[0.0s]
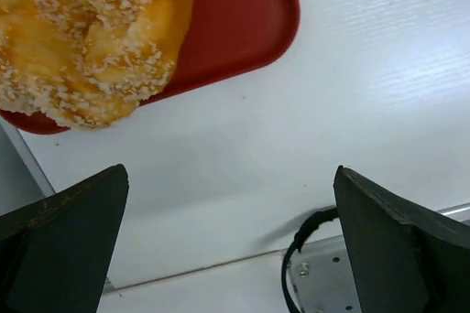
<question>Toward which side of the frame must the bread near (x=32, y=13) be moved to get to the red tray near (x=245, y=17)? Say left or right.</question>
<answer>Right</answer>
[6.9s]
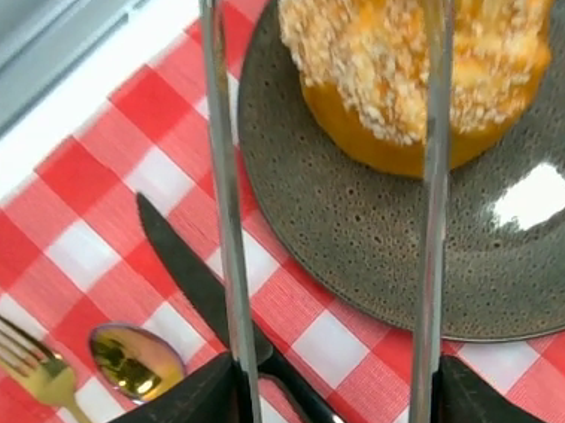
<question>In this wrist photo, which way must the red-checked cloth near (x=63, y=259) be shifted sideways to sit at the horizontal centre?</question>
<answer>Right</answer>
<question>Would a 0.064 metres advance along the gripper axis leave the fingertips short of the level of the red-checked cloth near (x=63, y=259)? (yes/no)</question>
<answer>Yes</answer>
